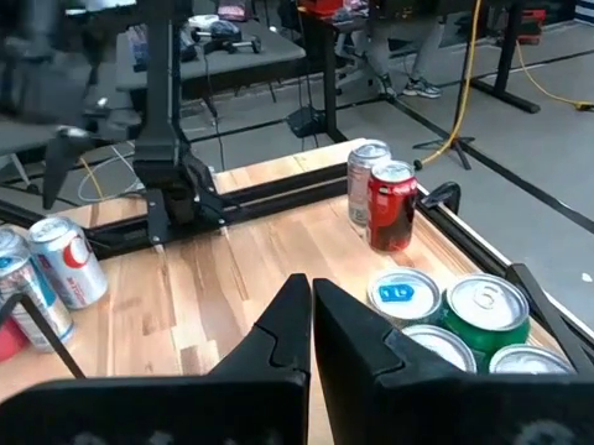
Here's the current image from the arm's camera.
Suppose you stand behind the camera facing the same way. Which shoulder, left or right, is the silver can seen at <434, 338> farther from?
left
One statement says the red can seen at <392, 179> is right of the image centre; another says it is left. Which should be rejected, the first or the second?
the second
If a lamp at the camera lit two equally pale objects, which would get more light, the silver can seen at <434, 338> or the red can seen at <392, 179>?
the silver can
Does the red can seen at <392, 179> fall short of being as close to the camera as the silver can seen at <434, 338>?
yes
